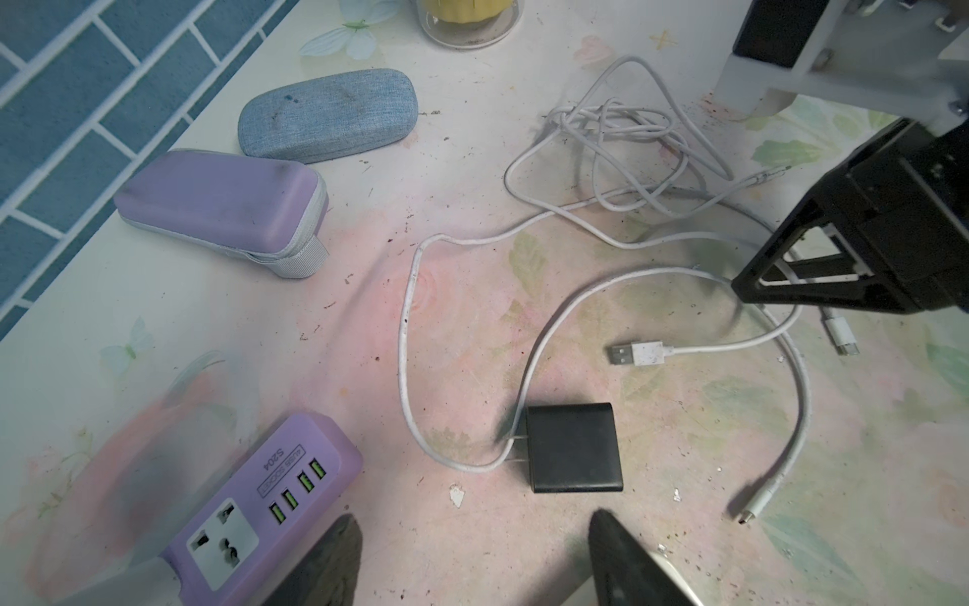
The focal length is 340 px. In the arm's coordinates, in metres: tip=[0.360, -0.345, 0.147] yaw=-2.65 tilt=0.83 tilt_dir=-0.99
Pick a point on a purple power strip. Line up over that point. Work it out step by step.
Purple power strip: pixel (262, 498)
Where the gripper would land: (492, 483)
Gap right in the picture ≈ -0.134 m
Gap up in the picture ≈ -0.007 m
Picture right, in the arm's axes = (cos(yaw), sin(yaw)) = (cos(-2.65), sin(-2.65)) = (-0.882, -0.472)
Picture up, in the arm's axes = (-sin(yaw), cos(yaw)) = (0.472, -0.882)
Move = gap right × picture right + gap up × picture up = -0.134 × (-0.882, -0.472) + (-0.007) × (0.472, -0.882) = (0.115, 0.069) m
Target = tip + move = (0.360, -0.345) + (0.115, 0.069) = (0.475, -0.276) m
Distance to move = √(0.115² + 0.069²) = 0.134 m
Lined up to begin with (within 0.02 m)? 0.134 ≥ 0.02, so no
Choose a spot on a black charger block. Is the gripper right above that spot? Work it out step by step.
Black charger block: pixel (572, 448)
Where the gripper would land: (492, 483)
Gap right in the picture ≈ 0.048 m
Gap up in the picture ≈ 0.019 m
Picture right, in the arm's axes = (cos(yaw), sin(yaw)) = (cos(-2.65), sin(-2.65)) = (-0.882, -0.472)
Picture up, in the arm's axes = (-sin(yaw), cos(yaw)) = (0.472, -0.882)
Move = gap right × picture right + gap up × picture up = 0.048 × (-0.882, -0.472) + 0.019 × (0.472, -0.882) = (-0.033, -0.039) m
Target = tip + move = (0.360, -0.345) + (-0.033, -0.039) = (0.327, -0.384) m
Distance to move = √((-0.033)² + (-0.039)²) = 0.051 m
Lined up (within 0.02 m)? 0.051 ≥ 0.02, so no
